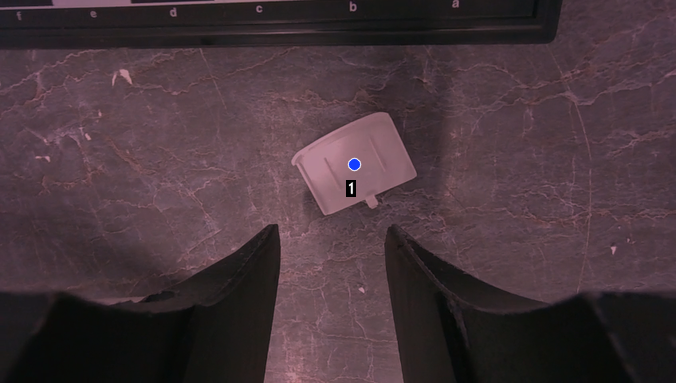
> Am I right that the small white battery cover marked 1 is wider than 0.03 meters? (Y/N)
Y
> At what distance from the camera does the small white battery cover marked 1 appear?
I'd estimate 0.158 meters.
